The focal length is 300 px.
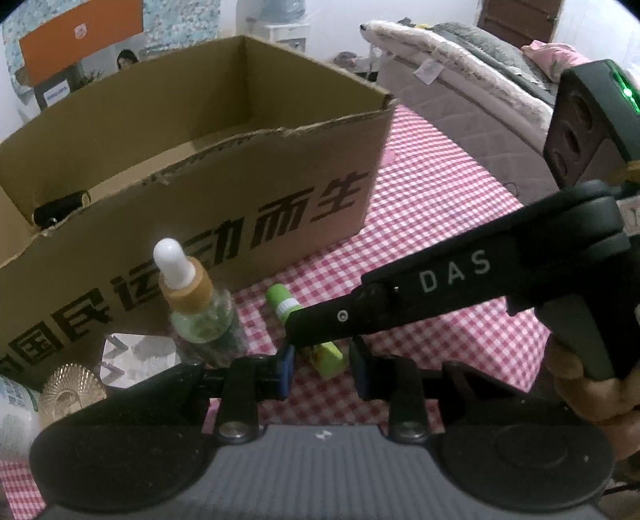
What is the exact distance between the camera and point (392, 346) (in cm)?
18.2

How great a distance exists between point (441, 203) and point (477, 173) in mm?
90

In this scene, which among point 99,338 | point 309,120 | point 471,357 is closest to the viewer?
point 99,338

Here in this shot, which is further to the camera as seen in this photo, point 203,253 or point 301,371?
point 301,371

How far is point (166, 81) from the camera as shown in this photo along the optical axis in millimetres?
223

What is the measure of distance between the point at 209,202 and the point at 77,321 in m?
0.10

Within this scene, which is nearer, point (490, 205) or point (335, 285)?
point (335, 285)

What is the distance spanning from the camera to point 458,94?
1.661ft

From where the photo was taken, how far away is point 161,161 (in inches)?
10.65

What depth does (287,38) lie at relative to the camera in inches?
50.94

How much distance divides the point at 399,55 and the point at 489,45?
27.9 cm

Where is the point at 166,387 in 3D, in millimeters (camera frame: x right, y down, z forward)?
(-47, 34, 76)

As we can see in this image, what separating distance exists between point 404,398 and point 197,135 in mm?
332

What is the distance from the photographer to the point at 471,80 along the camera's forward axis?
0.45 meters

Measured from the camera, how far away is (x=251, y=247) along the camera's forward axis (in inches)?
6.51

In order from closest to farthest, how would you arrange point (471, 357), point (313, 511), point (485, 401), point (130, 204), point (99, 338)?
point (313, 511), point (485, 401), point (130, 204), point (99, 338), point (471, 357)

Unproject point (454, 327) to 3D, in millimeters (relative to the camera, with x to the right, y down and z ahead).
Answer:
(91, 38, 191)

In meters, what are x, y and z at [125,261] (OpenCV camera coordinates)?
(-0.089, -0.005, 0.113)

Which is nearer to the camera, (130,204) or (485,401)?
(485,401)

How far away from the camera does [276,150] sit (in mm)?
120

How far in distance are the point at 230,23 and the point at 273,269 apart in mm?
1871

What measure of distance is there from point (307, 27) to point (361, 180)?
1.76 m

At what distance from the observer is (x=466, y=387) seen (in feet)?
0.25
